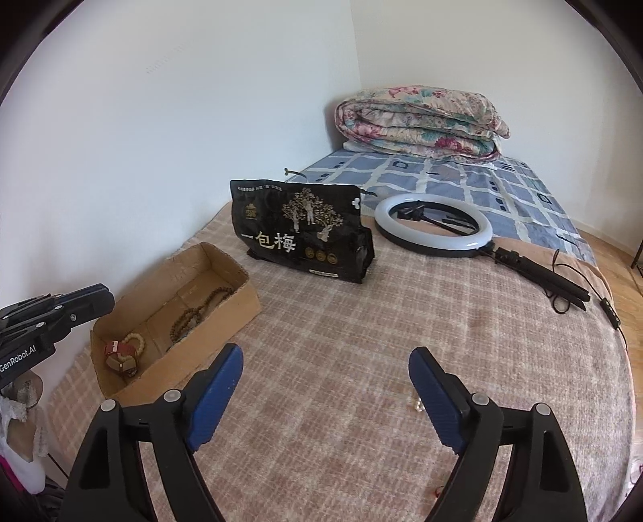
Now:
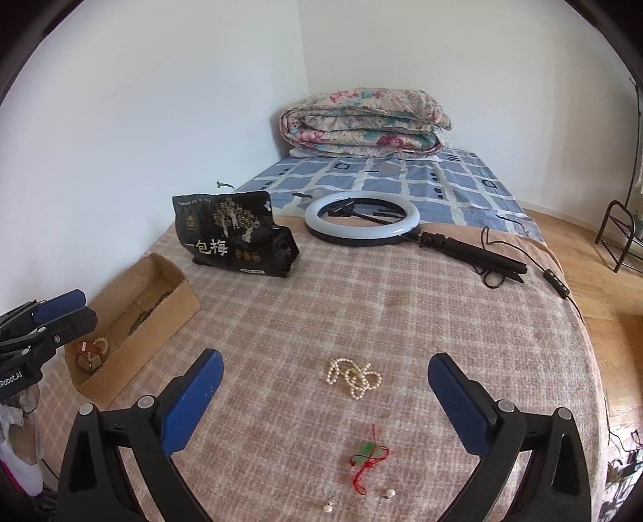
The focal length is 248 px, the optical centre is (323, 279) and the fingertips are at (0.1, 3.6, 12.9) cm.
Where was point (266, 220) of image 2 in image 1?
[351, 218]
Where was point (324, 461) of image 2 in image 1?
[408, 494]
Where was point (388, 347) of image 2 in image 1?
[475, 372]
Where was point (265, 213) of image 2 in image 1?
[351, 210]
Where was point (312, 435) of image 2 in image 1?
[398, 466]
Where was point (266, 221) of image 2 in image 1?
[351, 219]
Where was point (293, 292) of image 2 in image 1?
[373, 303]
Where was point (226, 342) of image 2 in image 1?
[297, 356]
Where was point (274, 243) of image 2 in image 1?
[356, 245]
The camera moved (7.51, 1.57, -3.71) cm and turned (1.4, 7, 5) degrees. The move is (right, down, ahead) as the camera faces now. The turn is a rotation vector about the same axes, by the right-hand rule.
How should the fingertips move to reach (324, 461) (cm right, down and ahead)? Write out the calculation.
Match in image 1: (408, 494)
Lens distortion: too large to triangulate
Depth by eye ~ 19.2 cm
Right of the camera ~ 0.1 cm
Down from the camera ~ 17.7 cm
Offset = (right, down, depth) - fingertips = (0.1, 17.7, 19.2) - (0.1, 3.6, 12.9) = (0.0, 14.1, 6.3) cm
Between the fingers? no
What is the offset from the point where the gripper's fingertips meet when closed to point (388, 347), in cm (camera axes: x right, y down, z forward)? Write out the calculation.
Match in image 1: (475, 372)
Lens distortion: too large to triangulate
Depth by eye ~ 28.5 cm
Right of the camera ~ 7.9 cm
Down from the camera ~ 8.3 cm
Offset = (right, down, depth) - fingertips = (7.9, 8.3, 28.5) - (0.1, 3.6, 12.9) = (7.8, 4.7, 15.6) cm
Between the fingers? no
